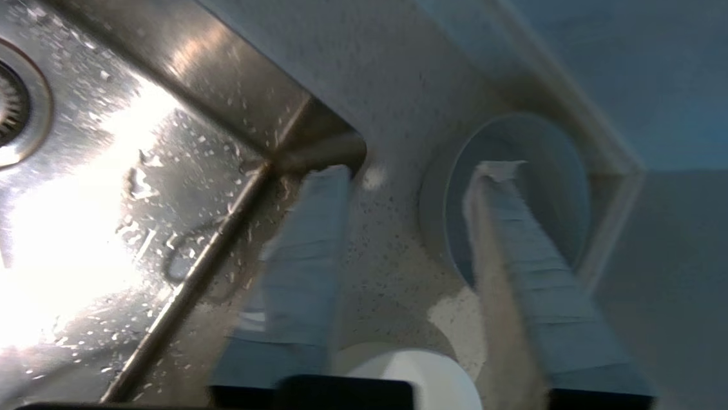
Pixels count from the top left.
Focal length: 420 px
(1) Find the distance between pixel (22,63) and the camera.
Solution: 38 cm
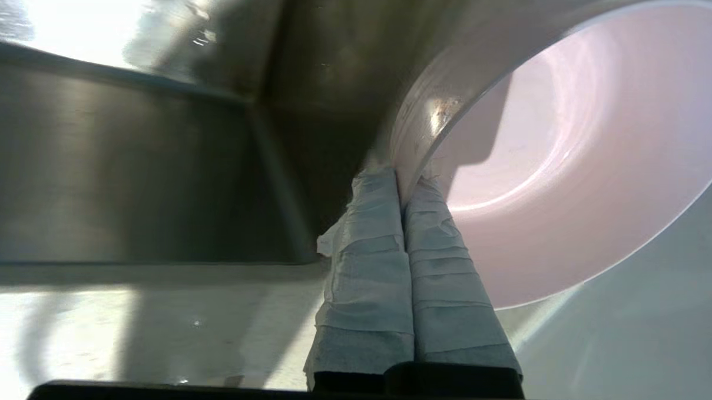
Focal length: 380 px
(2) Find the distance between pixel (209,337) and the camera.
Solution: 23 cm
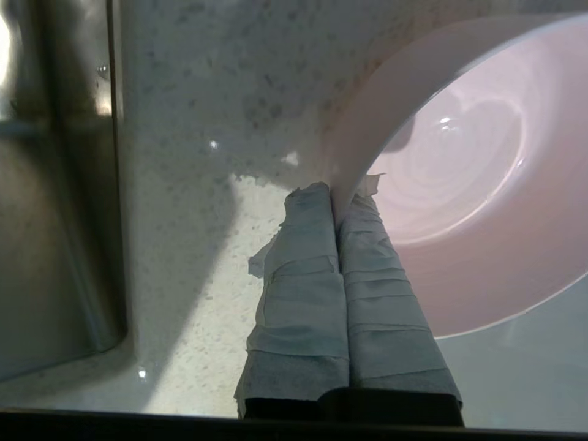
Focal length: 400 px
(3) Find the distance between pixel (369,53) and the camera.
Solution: 14 cm
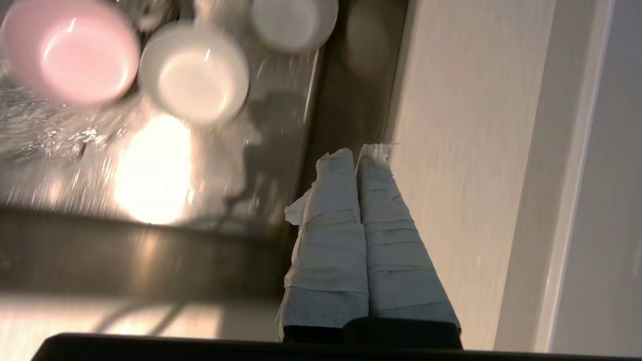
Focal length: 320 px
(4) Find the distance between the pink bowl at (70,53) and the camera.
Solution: 38 cm
